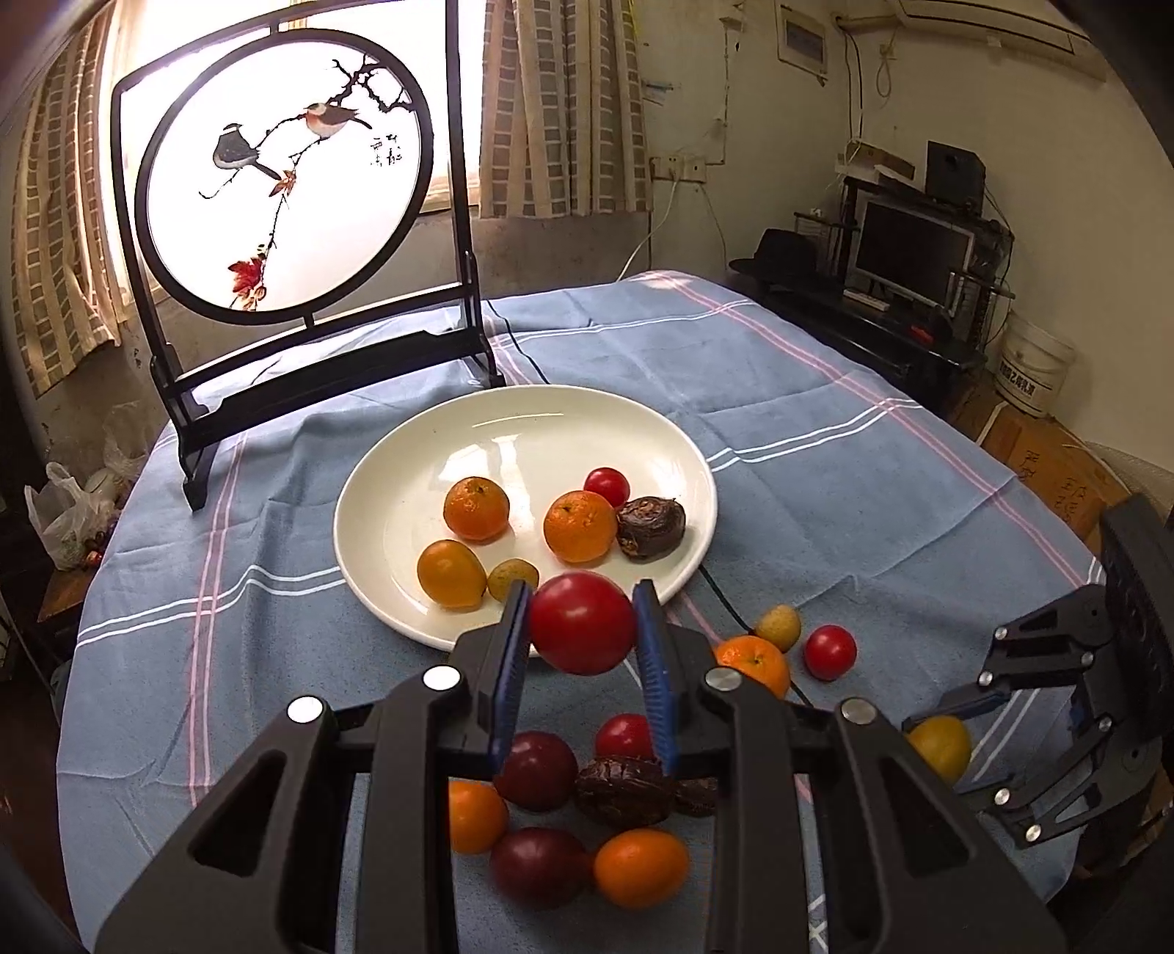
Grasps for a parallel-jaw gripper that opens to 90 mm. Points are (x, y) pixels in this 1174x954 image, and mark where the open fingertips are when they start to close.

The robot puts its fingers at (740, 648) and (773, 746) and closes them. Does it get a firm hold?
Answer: No

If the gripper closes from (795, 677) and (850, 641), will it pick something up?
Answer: Yes

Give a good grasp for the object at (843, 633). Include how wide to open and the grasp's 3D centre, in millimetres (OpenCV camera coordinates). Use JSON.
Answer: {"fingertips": [[809, 616], [843, 703]], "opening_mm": 59, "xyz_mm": [138, 98, 212]}

